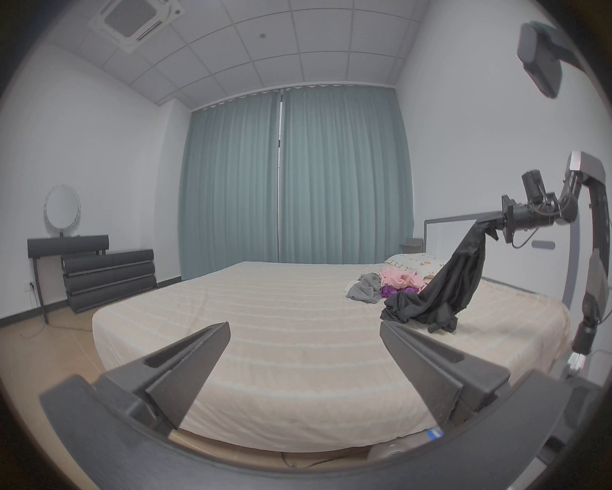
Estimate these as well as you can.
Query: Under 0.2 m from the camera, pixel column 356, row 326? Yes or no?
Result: No.
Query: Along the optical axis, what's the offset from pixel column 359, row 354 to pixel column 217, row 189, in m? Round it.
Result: 1.7 m, approximately.
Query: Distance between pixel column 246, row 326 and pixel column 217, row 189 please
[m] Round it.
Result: Somewhere around 2.1 m.
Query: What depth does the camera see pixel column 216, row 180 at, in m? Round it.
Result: The camera is 2.1 m from pixel column 216, row 180.
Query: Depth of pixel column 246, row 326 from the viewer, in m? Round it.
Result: 0.5 m, roughly.
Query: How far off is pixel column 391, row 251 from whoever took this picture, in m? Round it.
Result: 1.9 m, roughly.
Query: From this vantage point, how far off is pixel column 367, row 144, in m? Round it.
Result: Estimated at 1.8 m.
